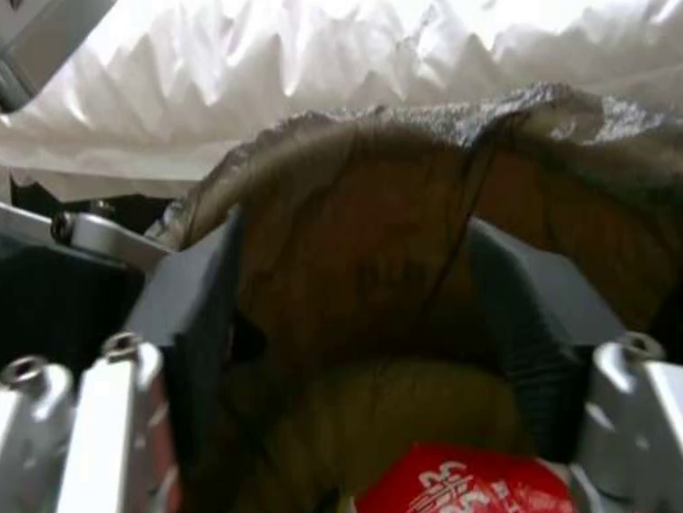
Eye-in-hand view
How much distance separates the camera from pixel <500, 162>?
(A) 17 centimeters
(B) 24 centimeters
(A) 17 centimeters
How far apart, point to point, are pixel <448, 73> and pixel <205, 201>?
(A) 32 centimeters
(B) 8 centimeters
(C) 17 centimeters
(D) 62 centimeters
(A) 32 centimeters
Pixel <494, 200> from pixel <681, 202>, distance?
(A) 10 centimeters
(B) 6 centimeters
(B) 6 centimeters
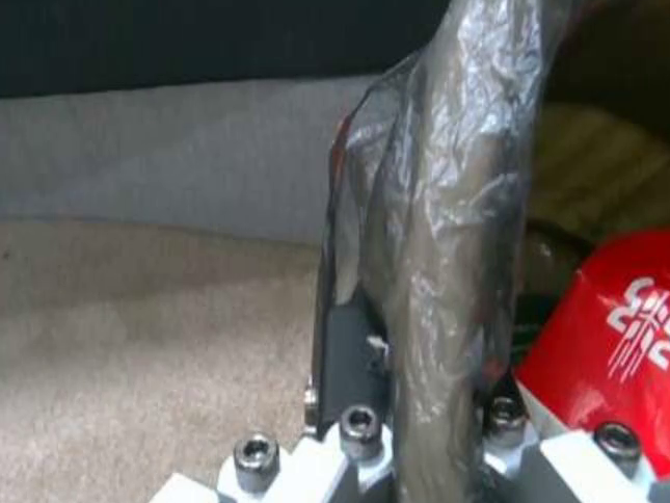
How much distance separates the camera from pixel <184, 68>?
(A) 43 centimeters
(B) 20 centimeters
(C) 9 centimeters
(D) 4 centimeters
(A) 43 centimeters
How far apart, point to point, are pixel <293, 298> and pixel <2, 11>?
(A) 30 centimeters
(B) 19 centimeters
(A) 30 centimeters
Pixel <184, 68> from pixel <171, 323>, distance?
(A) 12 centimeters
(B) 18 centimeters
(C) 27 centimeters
(B) 18 centimeters
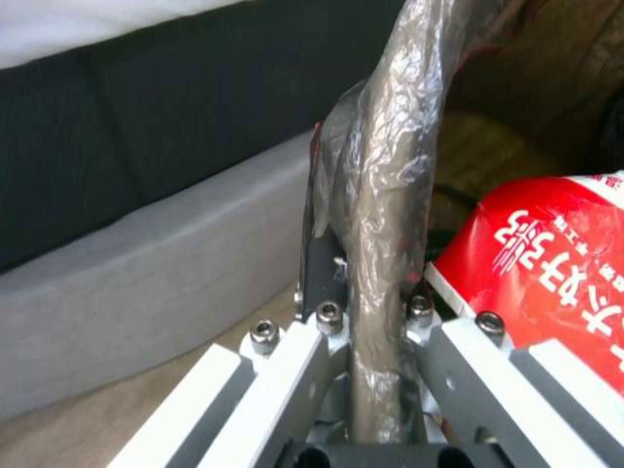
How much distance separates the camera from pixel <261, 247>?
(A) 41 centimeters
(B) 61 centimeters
(A) 41 centimeters
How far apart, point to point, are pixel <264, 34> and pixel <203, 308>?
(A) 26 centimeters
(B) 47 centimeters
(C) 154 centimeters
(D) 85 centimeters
(A) 26 centimeters
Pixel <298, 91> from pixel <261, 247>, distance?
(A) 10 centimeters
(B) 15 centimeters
(B) 15 centimeters
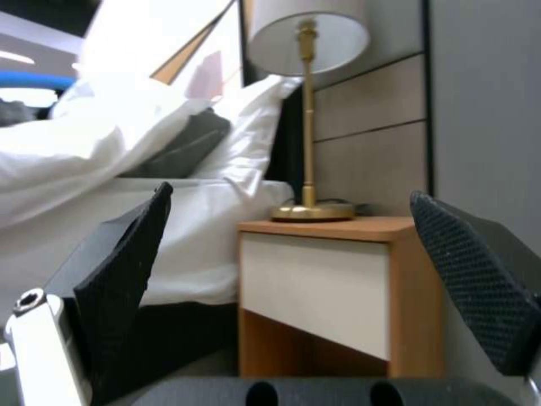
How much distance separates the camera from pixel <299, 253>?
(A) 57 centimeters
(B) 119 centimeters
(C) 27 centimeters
(A) 57 centimeters
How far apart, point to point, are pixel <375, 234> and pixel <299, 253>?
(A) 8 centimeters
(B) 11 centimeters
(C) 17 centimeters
(C) 17 centimeters
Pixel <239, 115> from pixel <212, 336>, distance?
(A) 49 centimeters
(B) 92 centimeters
(A) 49 centimeters
